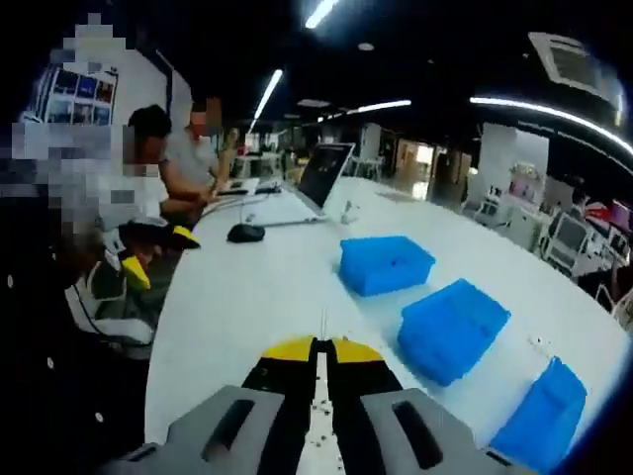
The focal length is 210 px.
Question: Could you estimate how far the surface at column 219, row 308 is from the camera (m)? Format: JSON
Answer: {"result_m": 0.287}

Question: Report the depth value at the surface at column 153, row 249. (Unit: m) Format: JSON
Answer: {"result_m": 0.255}

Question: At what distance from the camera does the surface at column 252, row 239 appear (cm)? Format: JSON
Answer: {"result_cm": 50.0}

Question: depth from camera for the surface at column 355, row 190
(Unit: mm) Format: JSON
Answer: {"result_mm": 1194}

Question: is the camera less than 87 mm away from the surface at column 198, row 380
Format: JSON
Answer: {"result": false}

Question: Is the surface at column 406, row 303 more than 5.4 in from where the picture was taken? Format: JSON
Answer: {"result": true}

